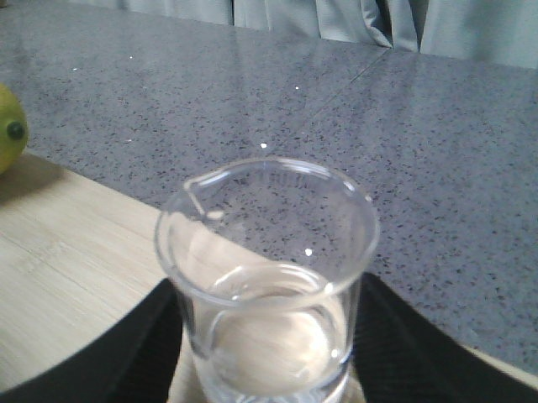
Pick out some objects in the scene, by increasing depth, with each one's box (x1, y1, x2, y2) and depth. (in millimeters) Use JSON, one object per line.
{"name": "light wooden board", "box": [0, 154, 205, 403], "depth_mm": 170}
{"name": "yellow-green lemon", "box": [0, 83, 29, 174], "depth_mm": 190}

